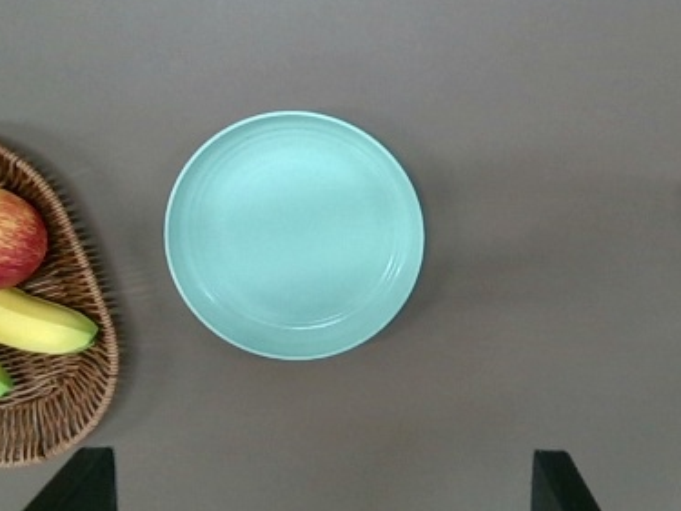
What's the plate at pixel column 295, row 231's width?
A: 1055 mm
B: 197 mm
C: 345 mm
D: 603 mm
B
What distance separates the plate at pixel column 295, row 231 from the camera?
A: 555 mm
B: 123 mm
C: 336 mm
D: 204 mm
A
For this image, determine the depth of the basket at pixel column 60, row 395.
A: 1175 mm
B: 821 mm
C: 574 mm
C
